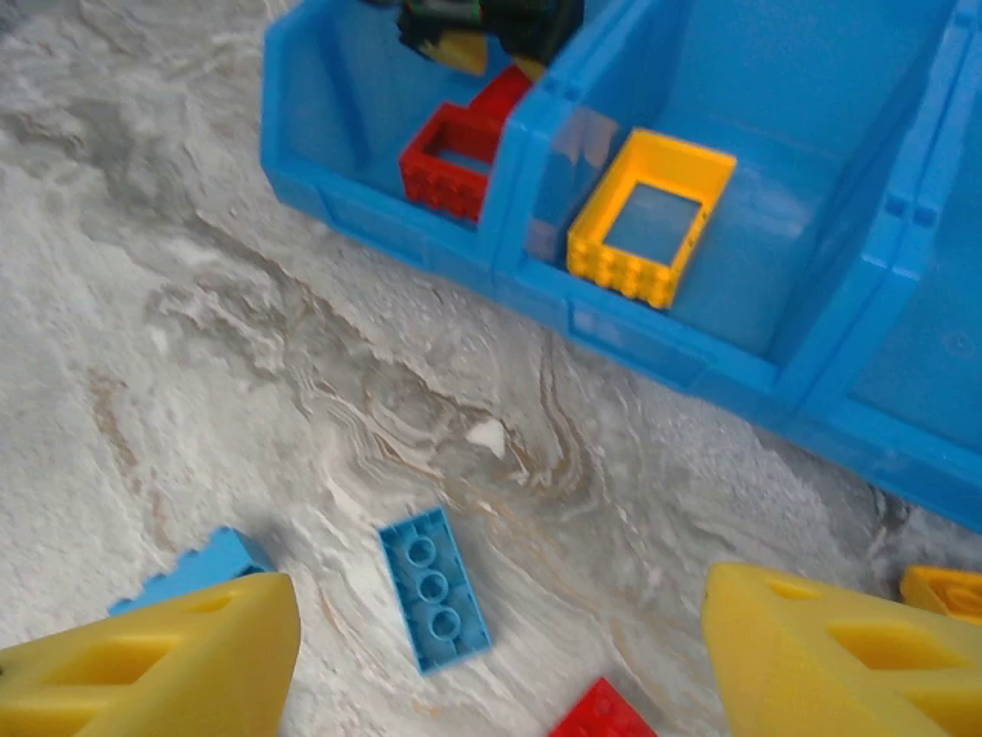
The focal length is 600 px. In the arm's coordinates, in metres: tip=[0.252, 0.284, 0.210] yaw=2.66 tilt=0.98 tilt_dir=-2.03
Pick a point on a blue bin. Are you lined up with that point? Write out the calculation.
Blue bin: at (820, 321)
Where the gripper would land if lowered vertically: (519, 680)
Gap right in the picture: about 0.125 m
Gap up in the picture: about 0.119 m
Picture right, in the arm's axes = (cos(yaw), sin(yaw)) = (cos(2.66), sin(2.66)) = (-0.886, 0.463)
Picture up, in the arm's axes = (-sin(yaw), cos(yaw)) = (-0.463, -0.886)
Move = gap right * picture right + gap up * picture up = 0.125 * (-0.886, 0.463) + 0.119 * (-0.463, -0.886) = (-0.166, -0.048) m
New position = tip + move = (0.252, 0.284) + (-0.166, -0.048) = (0.086, 0.236) m
Distance to move = sqrt((-0.166)^2 + (-0.048)^2) = 0.173 m
Lined up (within 0.02 m)? 0.173 >= 0.02, so no
